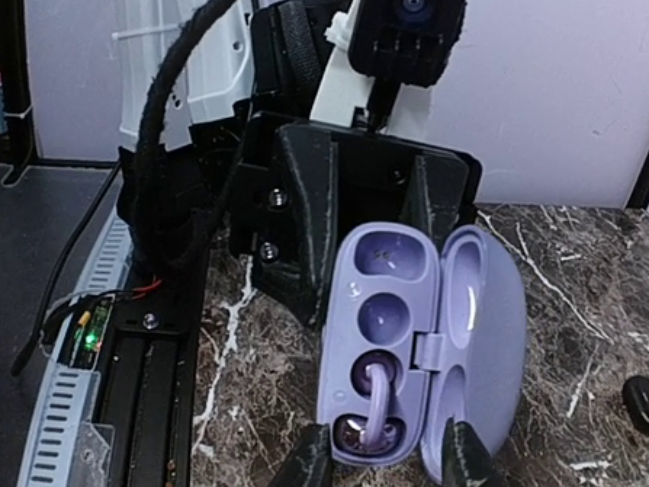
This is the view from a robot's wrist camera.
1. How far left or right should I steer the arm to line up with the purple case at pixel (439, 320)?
0.5 inches to the right.
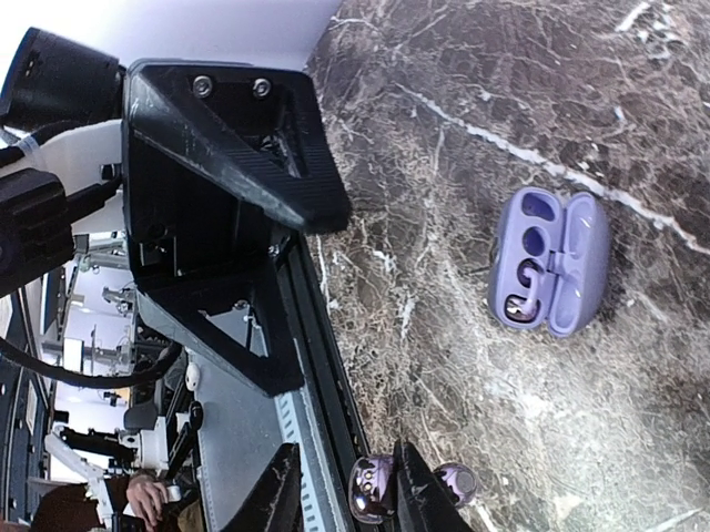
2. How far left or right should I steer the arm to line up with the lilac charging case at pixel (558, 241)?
3.7 inches to the right.
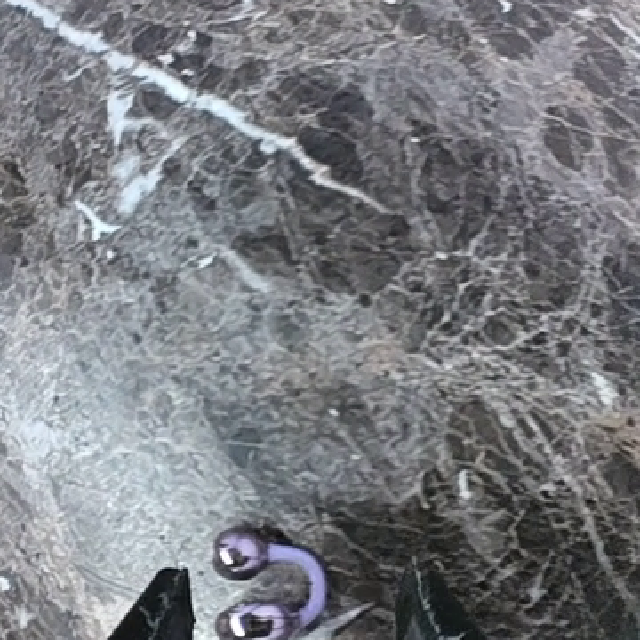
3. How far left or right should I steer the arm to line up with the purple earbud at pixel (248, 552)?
0.4 inches to the left.
